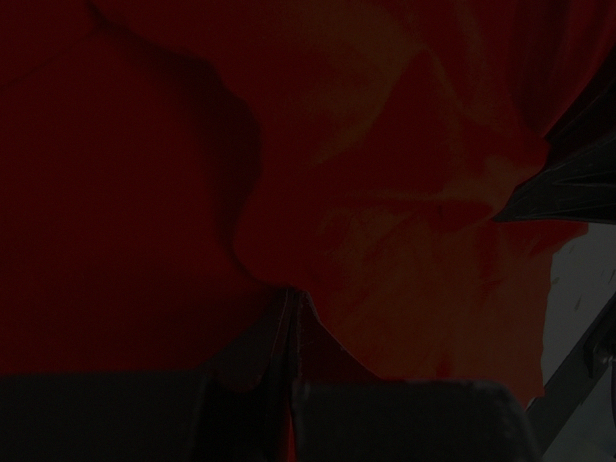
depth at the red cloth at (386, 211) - 16.4 cm.
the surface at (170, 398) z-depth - 3.2 cm.
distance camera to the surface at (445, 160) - 15.6 cm.
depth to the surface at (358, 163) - 14.7 cm.
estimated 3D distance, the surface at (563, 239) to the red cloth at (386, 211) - 18.4 cm.
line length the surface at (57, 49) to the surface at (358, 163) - 9.9 cm.
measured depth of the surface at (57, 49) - 8.9 cm.
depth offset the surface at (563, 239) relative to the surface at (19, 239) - 17.5 cm.
